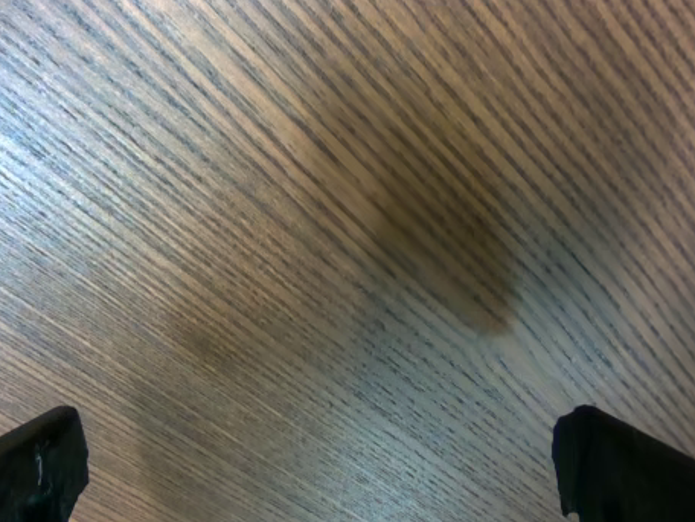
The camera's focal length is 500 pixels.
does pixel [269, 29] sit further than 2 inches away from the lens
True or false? true
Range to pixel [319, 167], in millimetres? About 98 millimetres from the camera.
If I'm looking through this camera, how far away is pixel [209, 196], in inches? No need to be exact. Its depth is about 4 inches.
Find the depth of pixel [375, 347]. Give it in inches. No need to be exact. Around 5 inches.
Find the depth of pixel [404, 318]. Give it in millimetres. The camera is 112 millimetres from pixel [404, 318].
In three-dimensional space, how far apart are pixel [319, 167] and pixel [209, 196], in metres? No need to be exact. Roughly 0.02 metres in a straight line.
